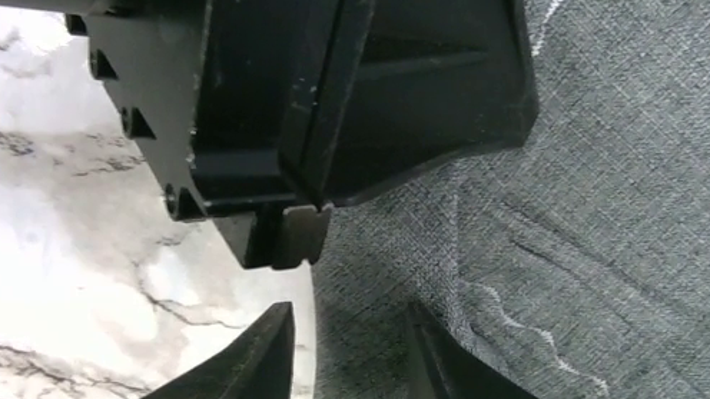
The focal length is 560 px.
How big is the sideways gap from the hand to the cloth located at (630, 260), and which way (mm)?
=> 83 mm right
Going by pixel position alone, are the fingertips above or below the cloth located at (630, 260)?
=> below
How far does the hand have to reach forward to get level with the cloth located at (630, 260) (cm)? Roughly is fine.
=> 2 cm
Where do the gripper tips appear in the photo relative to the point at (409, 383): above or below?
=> above
